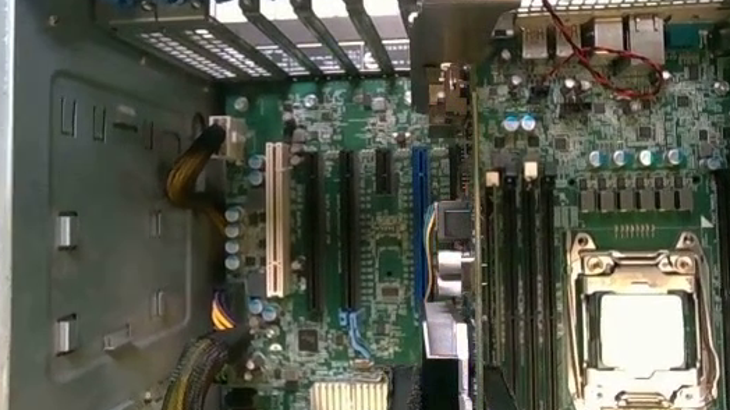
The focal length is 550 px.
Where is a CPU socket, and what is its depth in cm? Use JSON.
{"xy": [638, 304], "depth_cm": 29.0}
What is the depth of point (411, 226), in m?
0.311
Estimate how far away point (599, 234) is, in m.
0.300
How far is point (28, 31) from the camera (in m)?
0.186
